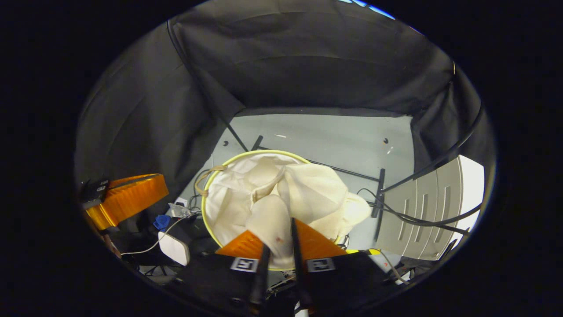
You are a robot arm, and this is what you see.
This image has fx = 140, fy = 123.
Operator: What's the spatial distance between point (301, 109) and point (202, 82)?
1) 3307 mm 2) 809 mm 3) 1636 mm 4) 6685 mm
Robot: 2
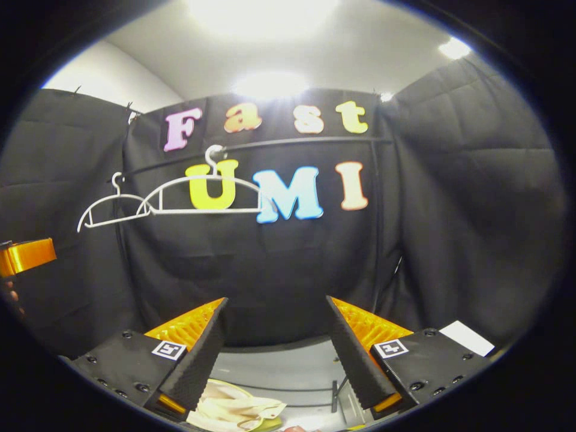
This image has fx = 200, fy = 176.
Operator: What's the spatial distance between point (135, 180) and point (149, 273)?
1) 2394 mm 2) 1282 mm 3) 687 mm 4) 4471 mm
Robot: 3
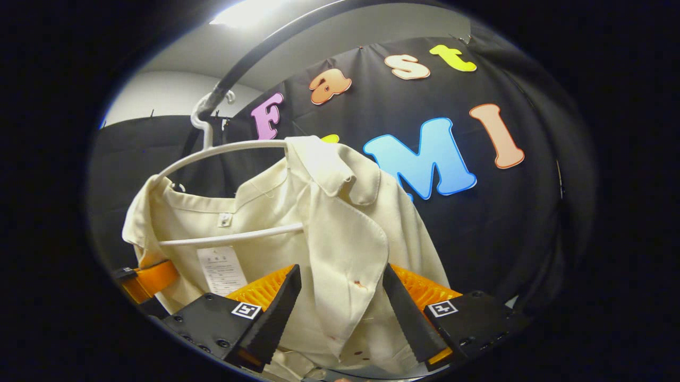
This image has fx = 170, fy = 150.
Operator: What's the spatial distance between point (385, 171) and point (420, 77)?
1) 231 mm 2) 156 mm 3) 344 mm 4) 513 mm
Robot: 4
